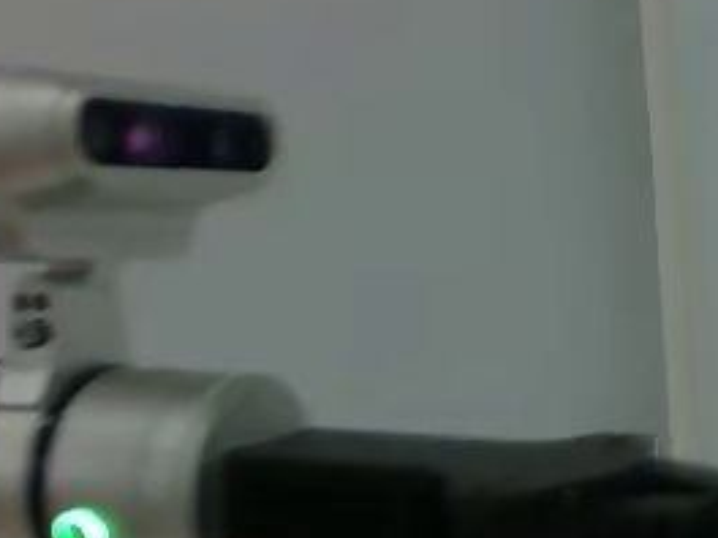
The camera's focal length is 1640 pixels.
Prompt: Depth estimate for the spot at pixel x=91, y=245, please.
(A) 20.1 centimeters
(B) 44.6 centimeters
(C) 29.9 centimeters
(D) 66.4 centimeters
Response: B

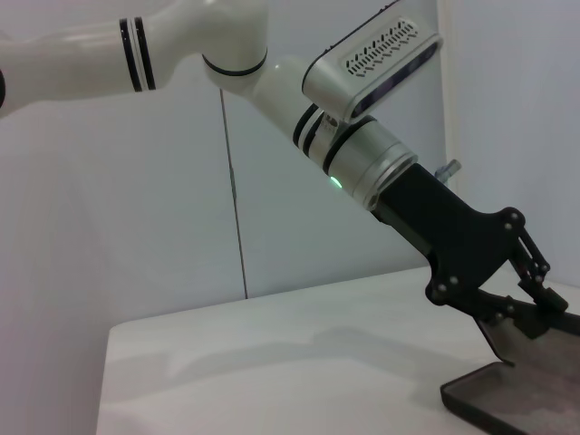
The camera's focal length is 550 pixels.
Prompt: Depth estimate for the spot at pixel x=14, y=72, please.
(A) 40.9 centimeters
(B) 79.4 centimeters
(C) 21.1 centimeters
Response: A

